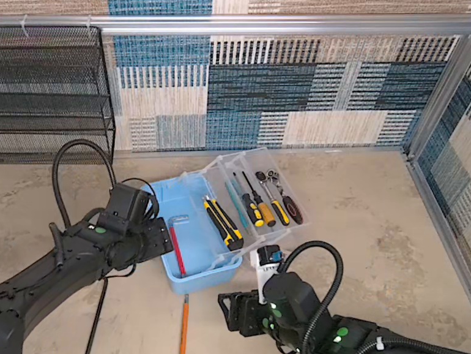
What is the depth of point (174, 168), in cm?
119.3
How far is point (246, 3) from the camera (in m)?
0.956
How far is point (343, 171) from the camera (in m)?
1.212
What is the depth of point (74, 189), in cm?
116.7
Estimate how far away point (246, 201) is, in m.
0.987
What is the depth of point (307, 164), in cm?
121.2
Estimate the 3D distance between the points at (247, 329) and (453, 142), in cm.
74.0
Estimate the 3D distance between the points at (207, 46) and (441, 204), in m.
0.704
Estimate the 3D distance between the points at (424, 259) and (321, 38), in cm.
54.0
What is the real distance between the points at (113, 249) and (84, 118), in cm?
60.7
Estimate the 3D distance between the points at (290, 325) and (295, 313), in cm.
2.3
